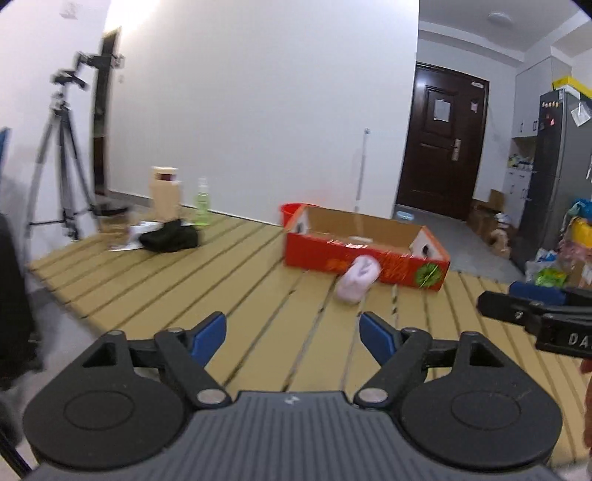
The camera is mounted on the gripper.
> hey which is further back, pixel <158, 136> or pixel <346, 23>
Pixel <158, 136>.
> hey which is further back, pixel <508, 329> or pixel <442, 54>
Pixel <442, 54>.
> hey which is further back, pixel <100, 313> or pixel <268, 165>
Pixel <268, 165>.
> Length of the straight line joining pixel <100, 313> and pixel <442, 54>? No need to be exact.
4.4 m.
